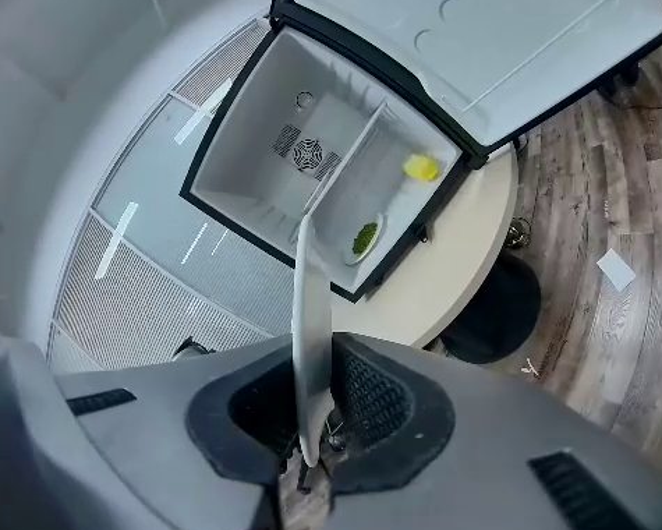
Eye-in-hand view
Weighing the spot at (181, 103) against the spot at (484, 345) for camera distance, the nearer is the spot at (484, 345).
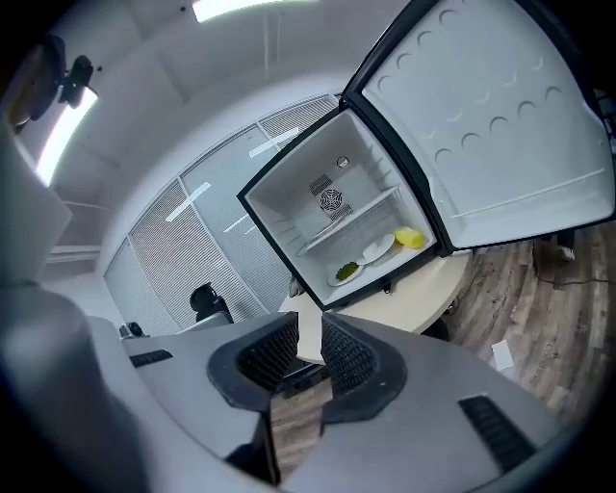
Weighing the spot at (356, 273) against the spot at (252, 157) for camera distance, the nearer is the spot at (356, 273).
